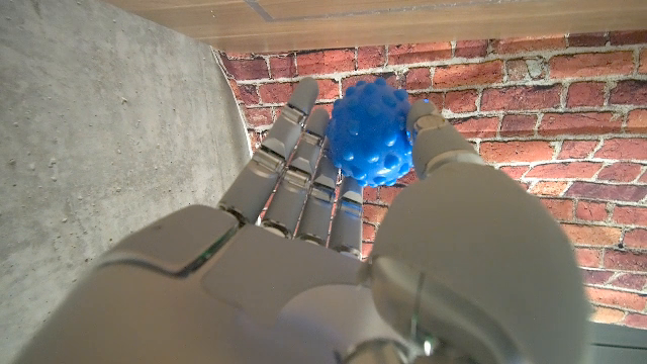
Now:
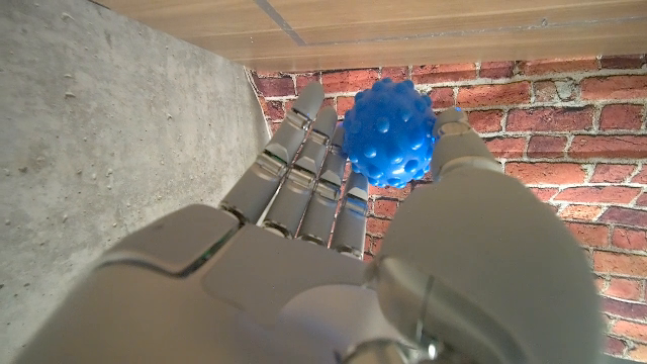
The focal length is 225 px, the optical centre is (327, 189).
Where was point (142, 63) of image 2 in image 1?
[83, 38]
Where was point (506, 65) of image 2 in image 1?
[480, 44]
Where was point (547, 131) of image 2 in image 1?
[519, 110]
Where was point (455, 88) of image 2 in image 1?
[431, 68]
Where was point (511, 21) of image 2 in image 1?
out of view
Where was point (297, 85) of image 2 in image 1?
[271, 67]
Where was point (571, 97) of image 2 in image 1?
[541, 75]
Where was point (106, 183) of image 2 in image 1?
[49, 174]
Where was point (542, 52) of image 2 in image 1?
[514, 29]
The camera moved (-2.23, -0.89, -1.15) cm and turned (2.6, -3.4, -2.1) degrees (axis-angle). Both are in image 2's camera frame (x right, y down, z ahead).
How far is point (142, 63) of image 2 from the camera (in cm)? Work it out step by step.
Match in image 1: (83, 38)
Lens distortion: small, but non-square pixels can throw off triangulation
Estimated depth: about 36.9 cm
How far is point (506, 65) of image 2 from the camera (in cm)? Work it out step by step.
Match in image 1: (480, 44)
Lens distortion: small, but non-square pixels can throw off triangulation
Estimated depth: about 63.3 cm
